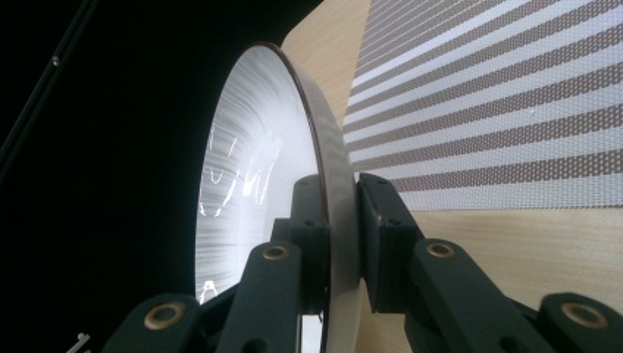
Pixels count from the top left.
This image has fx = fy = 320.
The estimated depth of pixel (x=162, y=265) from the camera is 129 cm.
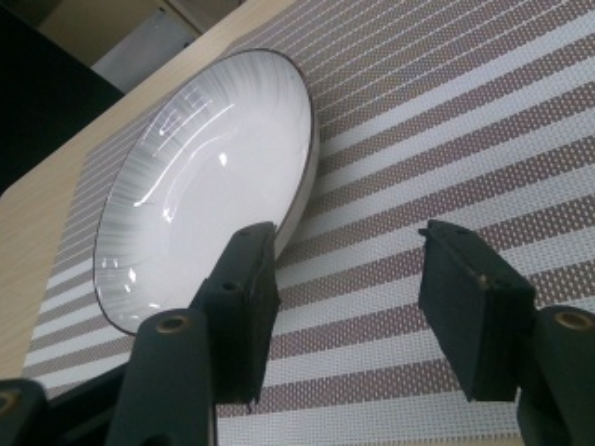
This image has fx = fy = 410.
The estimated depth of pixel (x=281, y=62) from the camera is 23 cm.
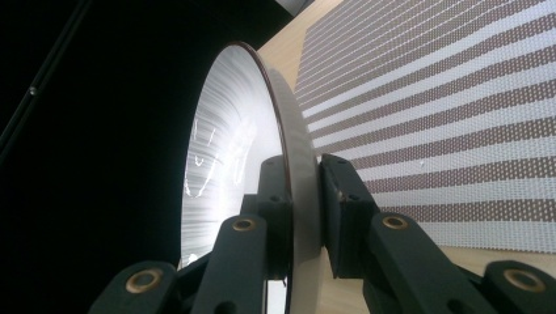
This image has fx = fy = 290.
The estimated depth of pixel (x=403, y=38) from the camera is 26 cm.
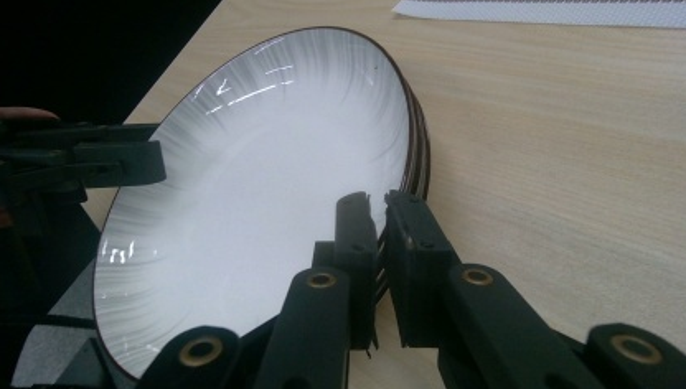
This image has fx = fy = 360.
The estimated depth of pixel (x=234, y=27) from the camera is 35 cm.
